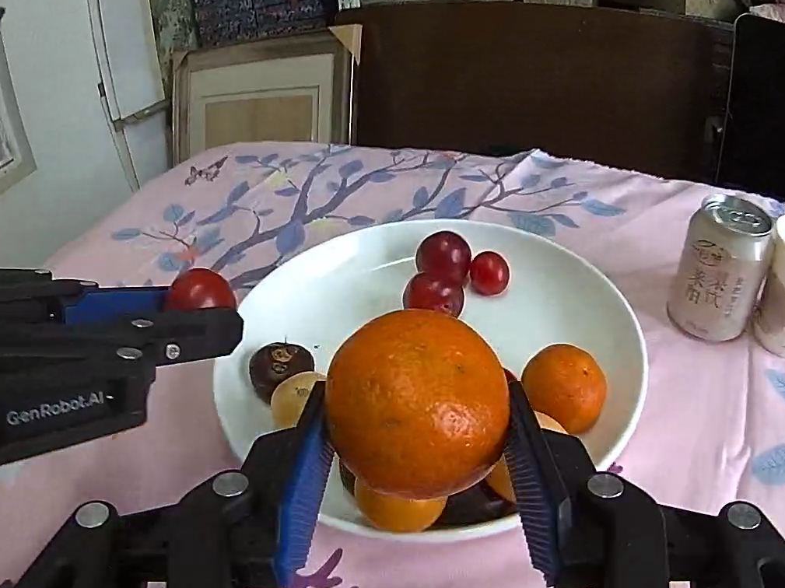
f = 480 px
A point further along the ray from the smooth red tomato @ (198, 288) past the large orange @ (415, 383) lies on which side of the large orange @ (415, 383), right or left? right
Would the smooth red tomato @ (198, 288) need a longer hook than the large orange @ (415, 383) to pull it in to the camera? yes
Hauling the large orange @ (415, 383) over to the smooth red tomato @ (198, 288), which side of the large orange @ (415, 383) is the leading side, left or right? left
